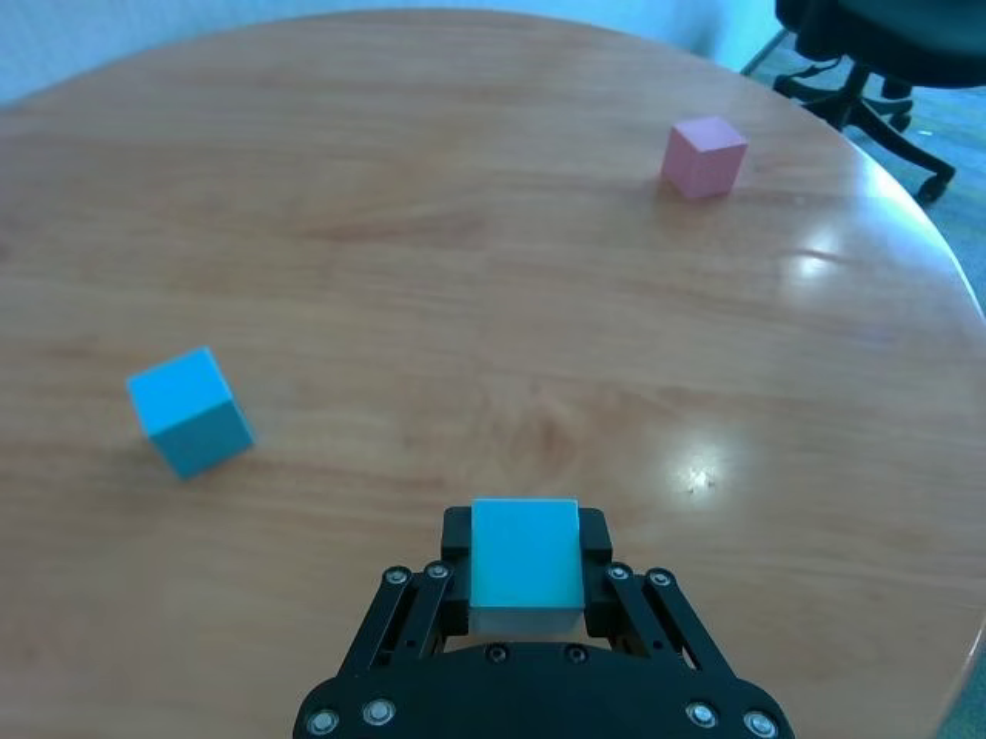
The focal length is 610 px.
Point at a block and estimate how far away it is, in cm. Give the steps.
Location: (190, 416)
Edges: (163, 364), (213, 463)
Span in pixels = sqrt((213 - 163)^2 + (463 - 364)^2) = 111 px
Real span: about 4.1 cm
Distance = focal length * real span / span in pixels = 610 * 4.1 / 111 = 22.5 cm
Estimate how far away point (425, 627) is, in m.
0.129
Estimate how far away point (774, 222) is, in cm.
32.4
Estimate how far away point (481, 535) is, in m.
0.162
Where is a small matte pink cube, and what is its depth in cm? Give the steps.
Location: (703, 157)
Edges: (689, 197), (716, 117)
Span in pixels = sqrt((716 - 689)^2 + (197 - 117)^2) = 84 px
Real span: about 4.6 cm
Distance = focal length * real span / span in pixels = 610 * 4.6 / 84 = 33.4 cm
